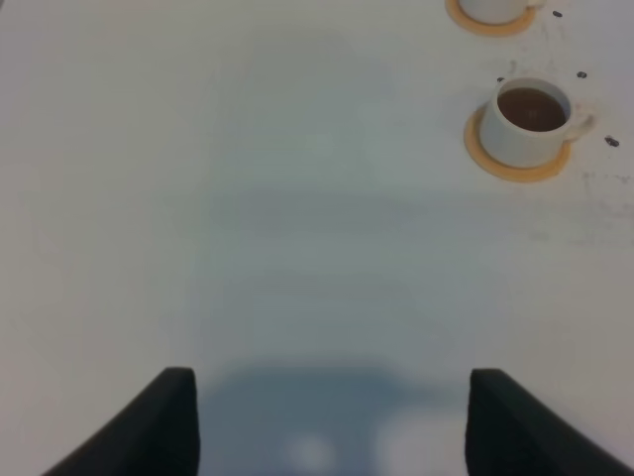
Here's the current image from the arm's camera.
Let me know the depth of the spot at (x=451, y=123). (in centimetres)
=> 42.6 cm.
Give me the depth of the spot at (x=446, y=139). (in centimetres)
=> 41.8 cm.
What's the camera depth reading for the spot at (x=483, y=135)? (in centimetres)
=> 40.4 cm.
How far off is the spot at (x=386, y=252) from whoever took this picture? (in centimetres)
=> 36.8 cm.
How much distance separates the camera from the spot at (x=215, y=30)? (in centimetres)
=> 47.6 cm.
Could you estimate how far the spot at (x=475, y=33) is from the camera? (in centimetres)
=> 47.6 cm.
